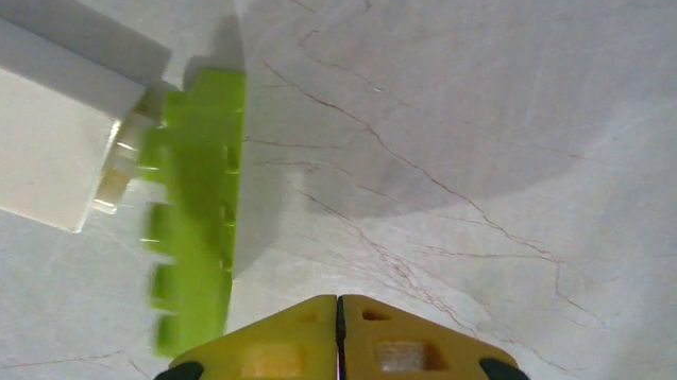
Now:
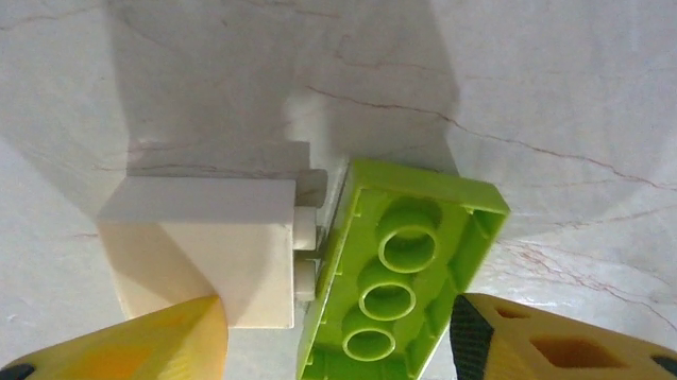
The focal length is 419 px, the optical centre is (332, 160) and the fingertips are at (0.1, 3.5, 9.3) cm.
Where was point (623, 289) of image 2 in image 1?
[460, 314]
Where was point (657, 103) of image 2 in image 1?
[529, 171]
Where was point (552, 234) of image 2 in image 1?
[422, 254]
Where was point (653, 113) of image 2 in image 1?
[524, 177]
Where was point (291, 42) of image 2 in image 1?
[264, 17]
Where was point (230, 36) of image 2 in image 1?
out of view
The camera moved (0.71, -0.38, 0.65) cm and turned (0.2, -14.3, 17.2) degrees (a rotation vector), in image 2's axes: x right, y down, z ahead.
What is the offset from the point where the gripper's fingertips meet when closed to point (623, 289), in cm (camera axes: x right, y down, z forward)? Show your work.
Same point in image 1: (460, 314)
Lens distortion: small
With the camera's turn undone = (460, 314) rotated by (-0.2, 14.3, -17.2) degrees = (634, 269)
Shift in y = 269 - 289 = -20 px
Pixels from centre = 269 - 160 = 109 px
Depth = (focal length * move down - pixels from centre * move ahead) / shift = (419 * (-0.38) - 109 * 0.65) / (-20) = (-159.22 - 70.85) / (-20) = -230.07 / (-20) = 11.5 cm
Right of the camera = (x - centre x) * depth / focal length = (623 - 332) * 11.5 / 419 = 8.0 cm
Down from the camera = (y - centre y) * depth / focal length = (289 - 160) * 11.5 / 419 = 3.5 cm
Offset = (right, down, depth) - fingertips = (8.0, 3.5, 11.5) - (0.1, 3.5, 9.3) = (7.9, 0.0, 2.2) cm
If I closed now, would that point be between the fingertips? no
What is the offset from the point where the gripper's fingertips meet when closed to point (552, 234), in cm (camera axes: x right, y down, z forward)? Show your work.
Same point in image 1: (422, 254)
Lens distortion: small
With the camera's turn undone = (422, 254) rotated by (-0.2, 14.3, -17.2) degrees = (566, 214)
Shift in y = 214 - 234 = -20 px
Pixels from centre = 214 - 160 = 54 px
Depth = (focal length * move down - pixels from centre * move ahead) / shift = (419 * (-0.38) - 54 * 0.65) / (-20) = (-159.22 - 35.1) / (-20) = -194.32 / (-20) = 9.7 cm
Right of the camera = (x - centre x) * depth / focal length = (552 - 332) * 9.7 / 419 = 5.1 cm
Down from the camera = (y - centre y) * depth / focal length = (234 - 160) * 9.7 / 419 = 1.7 cm
Offset = (right, down, depth) - fingertips = (5.1, 1.7, 9.7) - (0.1, 3.5, 9.3) = (5.0, -1.8, 0.4) cm
If I closed now, would that point be between the fingertips? maybe
